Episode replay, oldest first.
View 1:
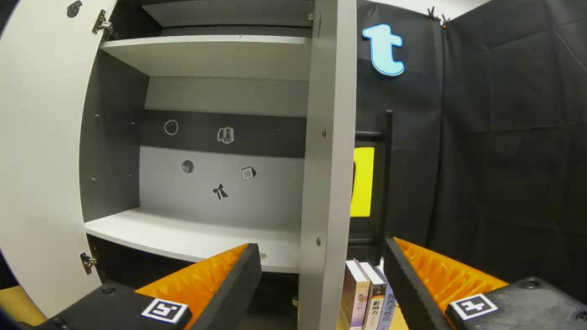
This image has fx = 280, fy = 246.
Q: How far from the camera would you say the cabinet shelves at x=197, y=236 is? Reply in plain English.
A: Around 0.589 m.
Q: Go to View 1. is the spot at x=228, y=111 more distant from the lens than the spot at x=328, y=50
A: Yes.
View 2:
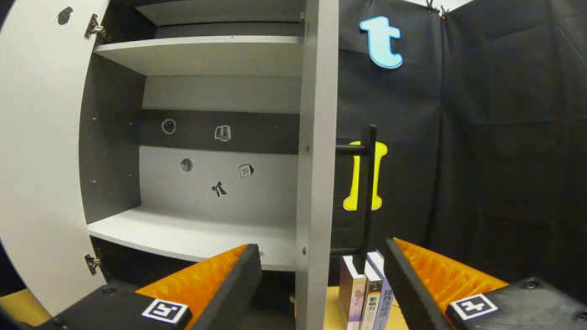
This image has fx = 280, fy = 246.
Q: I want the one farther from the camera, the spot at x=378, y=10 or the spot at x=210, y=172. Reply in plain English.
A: The spot at x=378, y=10 is farther.
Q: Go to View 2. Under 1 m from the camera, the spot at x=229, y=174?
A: Yes.
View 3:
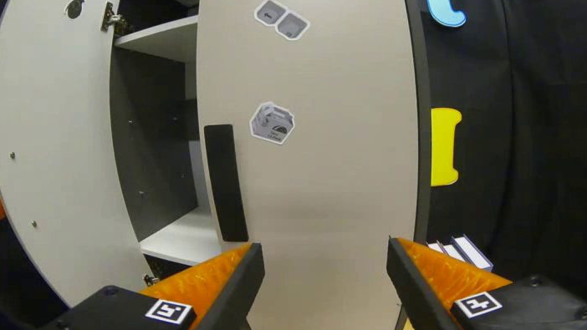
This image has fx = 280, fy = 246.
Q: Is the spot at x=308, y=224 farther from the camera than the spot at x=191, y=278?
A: Yes.
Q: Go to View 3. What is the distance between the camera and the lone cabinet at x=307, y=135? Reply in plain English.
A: I'd say 0.272 m.
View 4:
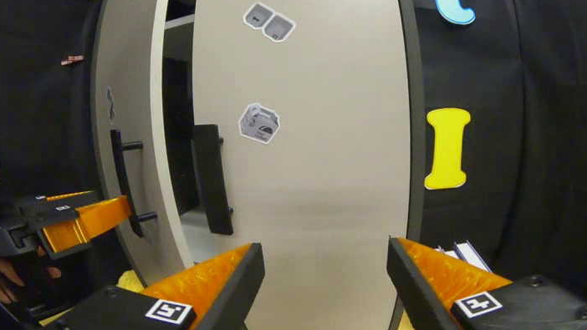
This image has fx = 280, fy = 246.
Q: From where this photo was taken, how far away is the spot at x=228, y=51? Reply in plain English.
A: Maybe 0.258 m.
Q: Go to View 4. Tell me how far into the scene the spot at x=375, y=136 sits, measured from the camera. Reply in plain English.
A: Somewhere near 0.271 m.
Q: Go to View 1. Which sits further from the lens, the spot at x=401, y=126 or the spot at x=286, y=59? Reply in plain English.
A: The spot at x=401, y=126 is the farther one.
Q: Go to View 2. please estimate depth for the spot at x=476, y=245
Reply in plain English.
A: That's 0.840 m.
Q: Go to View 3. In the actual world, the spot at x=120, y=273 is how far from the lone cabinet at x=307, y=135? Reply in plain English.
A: About 0.454 m apart.
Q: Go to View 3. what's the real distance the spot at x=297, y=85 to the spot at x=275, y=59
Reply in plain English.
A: Estimated: 0.039 m.
